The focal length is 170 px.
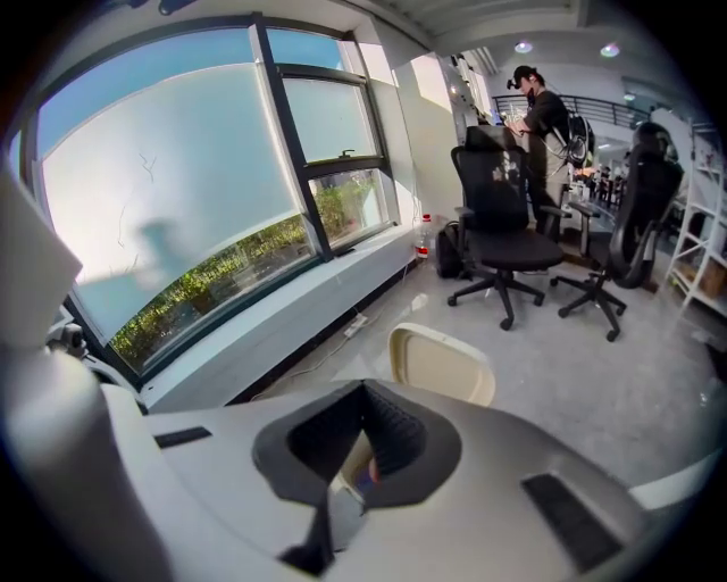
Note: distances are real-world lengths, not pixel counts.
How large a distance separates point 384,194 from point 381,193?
0.04m

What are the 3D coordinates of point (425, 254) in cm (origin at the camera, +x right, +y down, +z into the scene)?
(50.0, -33.4, 139.6)

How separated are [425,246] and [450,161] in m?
0.70

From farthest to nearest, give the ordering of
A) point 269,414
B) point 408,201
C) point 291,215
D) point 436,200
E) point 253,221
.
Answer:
point 408,201 > point 436,200 > point 291,215 > point 253,221 > point 269,414

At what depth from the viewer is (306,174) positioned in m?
0.94

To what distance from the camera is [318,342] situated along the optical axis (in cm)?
108.0

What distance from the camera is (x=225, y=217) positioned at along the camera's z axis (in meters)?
0.79

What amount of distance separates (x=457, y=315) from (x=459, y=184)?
37.63 inches

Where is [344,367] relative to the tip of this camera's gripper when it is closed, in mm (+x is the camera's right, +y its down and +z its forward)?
(-115, 362, 802)

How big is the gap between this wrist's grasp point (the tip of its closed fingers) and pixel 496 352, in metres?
0.95

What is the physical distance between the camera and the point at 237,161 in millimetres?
719

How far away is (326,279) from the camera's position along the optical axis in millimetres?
1008

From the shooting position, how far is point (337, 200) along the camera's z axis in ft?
4.30

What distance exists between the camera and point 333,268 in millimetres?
1119

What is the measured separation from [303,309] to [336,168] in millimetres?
1052

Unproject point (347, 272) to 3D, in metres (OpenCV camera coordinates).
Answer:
(-0.125, -0.135, 1.085)

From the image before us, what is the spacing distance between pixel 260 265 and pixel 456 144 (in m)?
1.60

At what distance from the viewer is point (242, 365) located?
2.494 feet

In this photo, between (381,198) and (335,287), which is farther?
(381,198)

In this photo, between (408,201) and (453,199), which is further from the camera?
(408,201)

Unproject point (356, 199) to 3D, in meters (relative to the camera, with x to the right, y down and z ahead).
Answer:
(-0.094, -0.842, 1.422)

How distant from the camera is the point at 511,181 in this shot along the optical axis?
2.478ft

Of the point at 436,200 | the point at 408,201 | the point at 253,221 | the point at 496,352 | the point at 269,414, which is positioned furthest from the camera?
the point at 408,201

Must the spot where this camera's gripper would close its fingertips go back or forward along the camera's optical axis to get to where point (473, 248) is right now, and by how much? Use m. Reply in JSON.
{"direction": "forward", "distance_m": 0.717}

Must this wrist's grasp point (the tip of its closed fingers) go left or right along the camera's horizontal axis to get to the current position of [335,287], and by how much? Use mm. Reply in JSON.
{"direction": "left", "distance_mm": 187}

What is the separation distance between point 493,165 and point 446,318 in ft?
3.34
